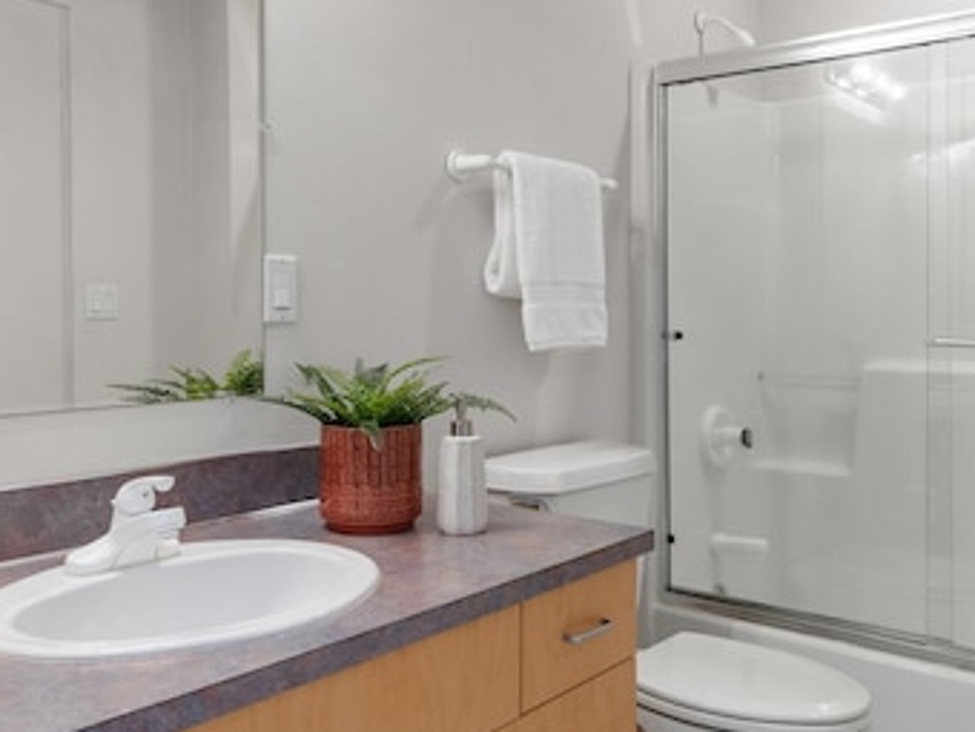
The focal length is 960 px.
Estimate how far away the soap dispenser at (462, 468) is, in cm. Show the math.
Opposite edges: (462, 400), (462, 536)
Actual size: about 20.0 cm
Apparent size = 536 - 400 = 136 px
Distance = focal length * actual size / apparent size = 960 * 20.0 / 136 = 141.2 cm
